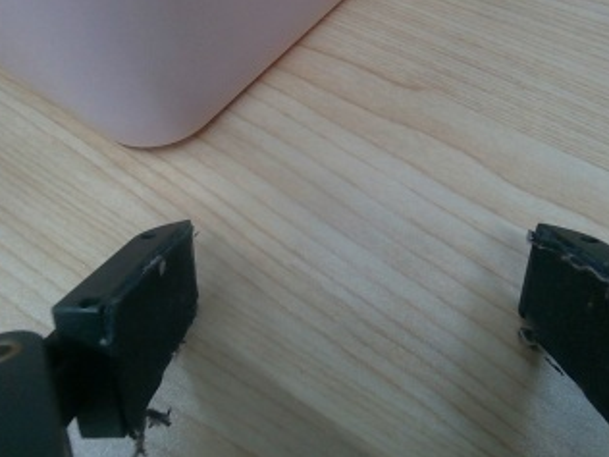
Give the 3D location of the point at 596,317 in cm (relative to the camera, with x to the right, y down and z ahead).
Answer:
(5.4, 1.6, 7.5)

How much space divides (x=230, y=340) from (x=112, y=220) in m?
0.063

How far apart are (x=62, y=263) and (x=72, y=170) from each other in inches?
1.49

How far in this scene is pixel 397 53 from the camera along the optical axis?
173 mm

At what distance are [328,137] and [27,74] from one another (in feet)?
0.351

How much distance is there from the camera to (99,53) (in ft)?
0.393

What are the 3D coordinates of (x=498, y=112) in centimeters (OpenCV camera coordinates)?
(7.4, -4.4, 15.7)

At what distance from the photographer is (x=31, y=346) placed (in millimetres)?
63

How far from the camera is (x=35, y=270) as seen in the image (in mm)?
148

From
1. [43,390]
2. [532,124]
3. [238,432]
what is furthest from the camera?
[532,124]

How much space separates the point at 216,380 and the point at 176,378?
0.042 ft

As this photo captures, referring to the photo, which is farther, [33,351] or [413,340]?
[413,340]

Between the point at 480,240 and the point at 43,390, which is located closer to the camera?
the point at 43,390

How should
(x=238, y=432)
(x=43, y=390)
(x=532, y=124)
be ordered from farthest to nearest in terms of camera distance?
(x=532, y=124), (x=238, y=432), (x=43, y=390)

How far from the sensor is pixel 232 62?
14.8cm

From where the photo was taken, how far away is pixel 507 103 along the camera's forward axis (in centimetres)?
15.9

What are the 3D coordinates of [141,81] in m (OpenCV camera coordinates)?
(-0.050, -0.045, 0.130)

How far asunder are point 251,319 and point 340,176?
0.059m

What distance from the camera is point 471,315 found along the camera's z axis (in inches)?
5.06

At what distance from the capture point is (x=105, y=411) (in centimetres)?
7.1

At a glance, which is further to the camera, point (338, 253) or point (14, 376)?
point (338, 253)

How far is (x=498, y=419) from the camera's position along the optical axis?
11.7 centimetres
